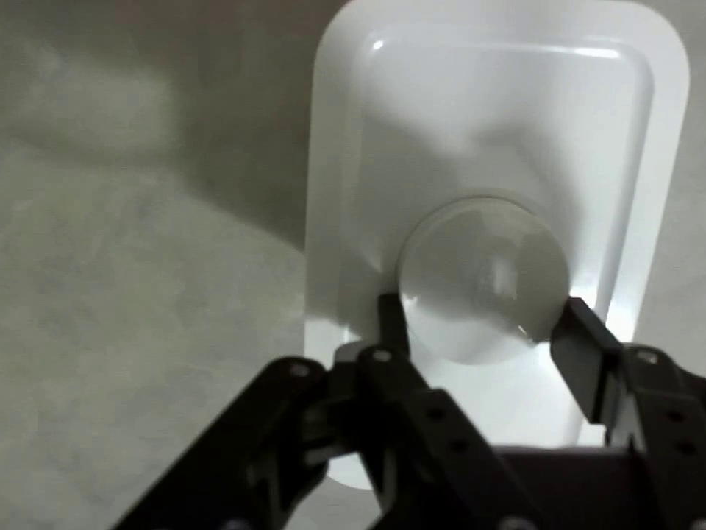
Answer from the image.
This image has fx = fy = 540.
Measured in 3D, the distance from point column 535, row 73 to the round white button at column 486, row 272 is 6 cm.
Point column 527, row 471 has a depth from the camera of 9 cm.
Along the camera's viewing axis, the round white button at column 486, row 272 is 16 cm out.
